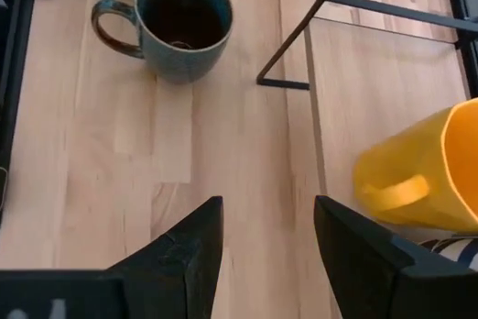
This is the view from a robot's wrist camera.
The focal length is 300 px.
Would the dark mug at column 179, row 17 need a longer hook than the handle at column 397, row 195 to pull it in to the camera?
yes
Is the yellow mug at column 446, row 177 lost if only the left half of the frame is kept?
yes
If the dark mug at column 179, row 17 is tapped gently on its left side as the camera sees it, so it shifts a bit, are the handle at column 397, row 195 and the dark mug at column 179, row 17 further apart or closer together afterwards?
closer together
If the photo were read like a map with north at the top, which of the dark mug at column 179, row 17 or the handle at column 397, row 195 would be further north?
the dark mug
If you faced the camera, which of your ears, right or left, would be farther from the yellow mug at column 446, row 177?
right
Could a small leftward step, from the camera's view, help line the gripper up with the handle at column 397, row 195?
no
